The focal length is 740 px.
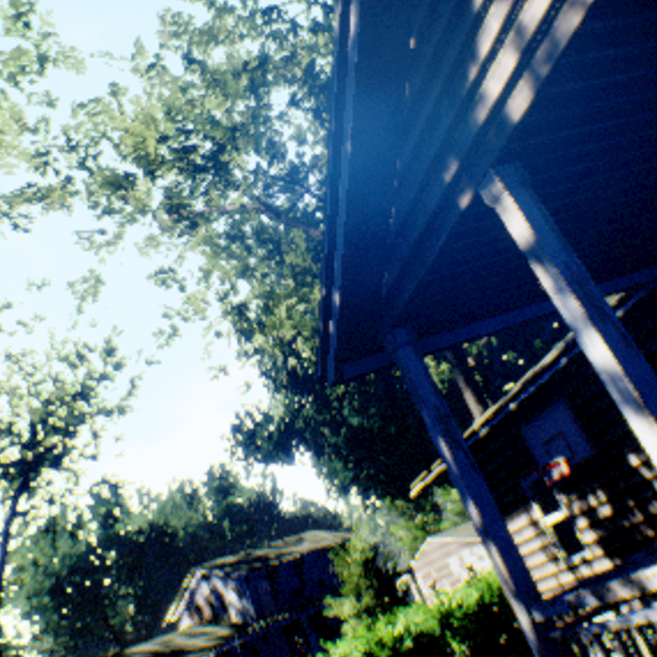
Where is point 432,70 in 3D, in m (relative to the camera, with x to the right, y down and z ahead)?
(0.75, -1.86, 5.09)

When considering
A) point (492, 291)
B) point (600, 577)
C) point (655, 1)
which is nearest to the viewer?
point (655, 1)

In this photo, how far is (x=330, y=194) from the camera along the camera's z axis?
19.3 feet

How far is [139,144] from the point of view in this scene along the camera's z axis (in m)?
22.3

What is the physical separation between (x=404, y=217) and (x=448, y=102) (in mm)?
1287

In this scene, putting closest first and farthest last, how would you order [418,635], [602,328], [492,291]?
[602,328] → [492,291] → [418,635]

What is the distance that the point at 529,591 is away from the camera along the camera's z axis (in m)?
6.34

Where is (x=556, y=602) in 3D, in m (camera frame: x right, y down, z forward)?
(1.63, 1.90, 5.89)

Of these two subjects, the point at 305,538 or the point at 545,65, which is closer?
the point at 545,65

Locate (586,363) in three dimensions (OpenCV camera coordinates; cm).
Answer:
(417, 45, 1255)

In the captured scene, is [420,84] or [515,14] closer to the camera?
[515,14]

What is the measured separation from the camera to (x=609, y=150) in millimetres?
5327

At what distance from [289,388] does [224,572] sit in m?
13.4

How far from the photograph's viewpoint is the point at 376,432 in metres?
50.8

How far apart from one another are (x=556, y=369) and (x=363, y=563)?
57.7ft

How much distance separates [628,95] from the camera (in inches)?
183

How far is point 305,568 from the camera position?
2257 inches

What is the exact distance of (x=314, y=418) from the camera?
2128 inches

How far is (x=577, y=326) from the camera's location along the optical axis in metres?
4.59

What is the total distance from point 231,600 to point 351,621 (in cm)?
3059

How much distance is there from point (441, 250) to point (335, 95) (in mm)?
1455

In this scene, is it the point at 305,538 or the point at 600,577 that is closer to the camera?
the point at 600,577

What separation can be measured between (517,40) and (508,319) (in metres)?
4.20
